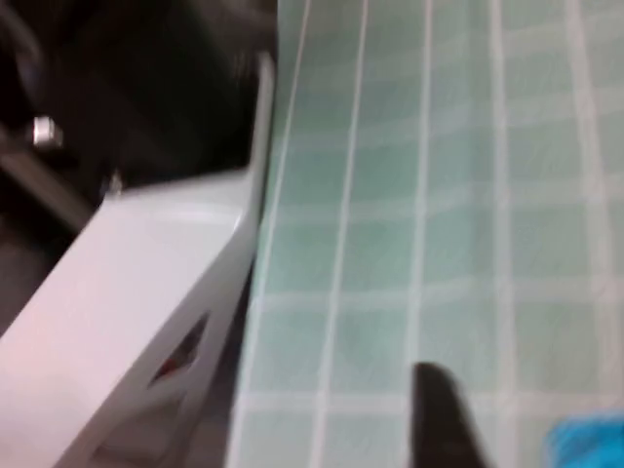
<question>So how far away from us is the spot at (435, 334) in this picture? Use a full sentence.</question>
<answer>From the viewpoint of this photo, the spot at (435, 334) is 244 mm away.</answer>
<question>Of the two, the spot at (362, 111) and the spot at (603, 400), which one is farther back? Use a full sentence.</question>
<answer>Out of the spot at (362, 111) and the spot at (603, 400), the one further from the camera is the spot at (362, 111).</answer>
<question>How far from the camera would you say the spot at (445, 245) is? Answer in a sentence.</question>
<answer>The distance between the camera and the spot at (445, 245) comes out to 264 mm.</answer>
